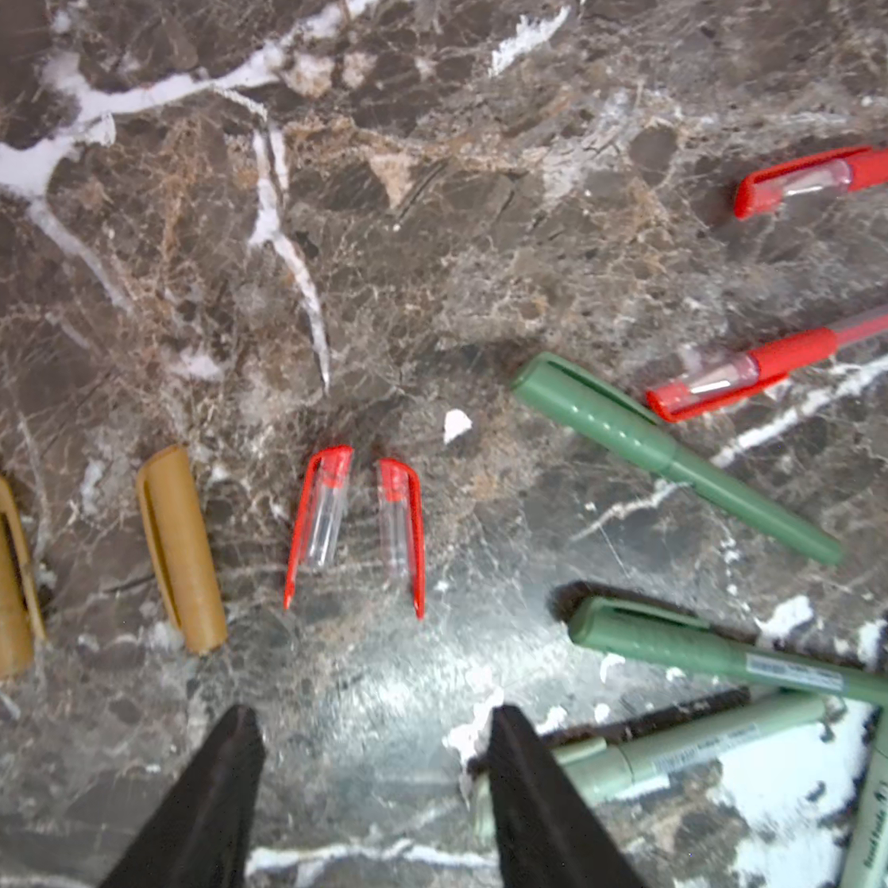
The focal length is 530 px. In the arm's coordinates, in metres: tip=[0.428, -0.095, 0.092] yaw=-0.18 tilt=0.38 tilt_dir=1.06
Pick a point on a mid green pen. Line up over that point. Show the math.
Mid green pen: pixel (557, 386)
Where the gripper would land: (331, 567)
Error right in the image ≈ 0.069 m
Error up in the image ≈ 0.056 m
Image right, in the arm's axes = (cos(yaw), sin(yaw)) = (cos(-0.18), sin(-0.18)) = (0.984, -0.179)
Image up, in the arm's axes = (-sin(yaw), cos(yaw)) = (0.179, 0.984)
Move = error right × image right + error up × image up = 0.069 × (0.984, -0.179) + 0.056 × (0.179, 0.984) = (0.078, 0.043) m
Goal = tip + move = (0.428, -0.095) + (0.078, 0.043) = (0.506, -0.052) m
Distance to move = √(0.078² + 0.043²) = 0.089 m
Lined up before moving (within 0.02 m)? 0.089 ≥ 0.02, so no
